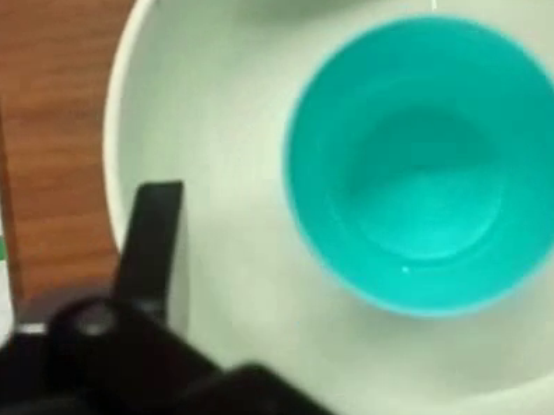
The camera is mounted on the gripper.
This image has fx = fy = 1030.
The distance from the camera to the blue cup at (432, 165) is 22 cm.
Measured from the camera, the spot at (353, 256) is 22 cm away.
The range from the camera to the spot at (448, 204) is 22 cm.
